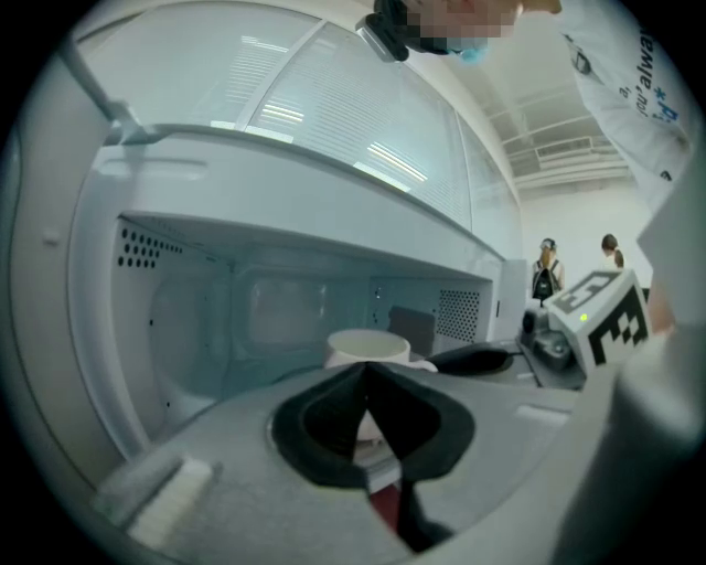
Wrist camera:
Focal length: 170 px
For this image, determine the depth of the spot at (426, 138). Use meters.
Roughly 0.69 meters from the viewpoint.
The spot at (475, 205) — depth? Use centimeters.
Around 94 centimeters.
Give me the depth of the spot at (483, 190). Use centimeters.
That's 106 centimeters.
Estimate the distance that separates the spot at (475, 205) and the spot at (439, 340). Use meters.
Estimated: 1.14 meters.
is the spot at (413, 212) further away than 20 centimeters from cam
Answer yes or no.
no
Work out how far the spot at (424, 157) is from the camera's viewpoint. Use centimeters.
I'd estimate 67 centimeters.
